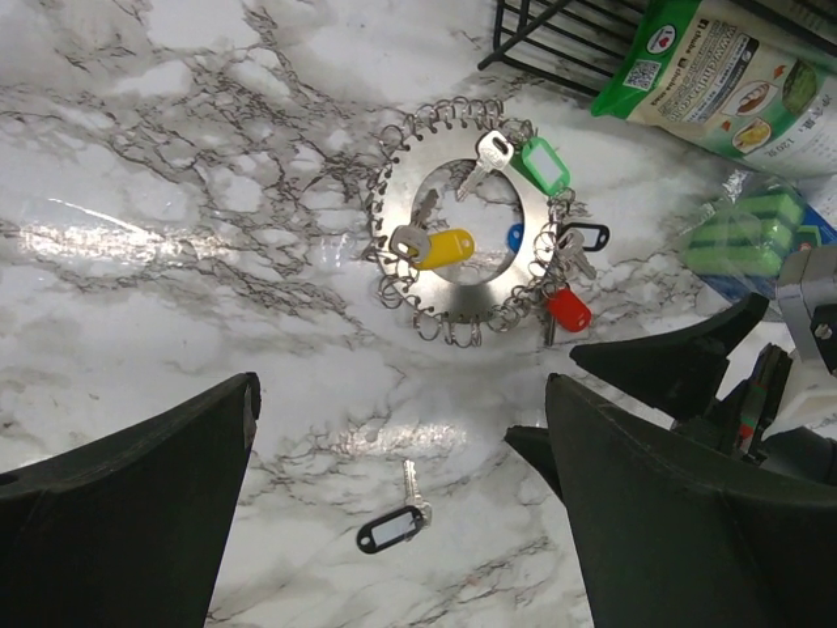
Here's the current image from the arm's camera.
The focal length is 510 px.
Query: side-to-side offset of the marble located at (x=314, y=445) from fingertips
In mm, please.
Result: For the marble located at (x=314, y=445): 63 mm left.
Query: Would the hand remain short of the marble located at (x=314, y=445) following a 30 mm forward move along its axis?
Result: Yes
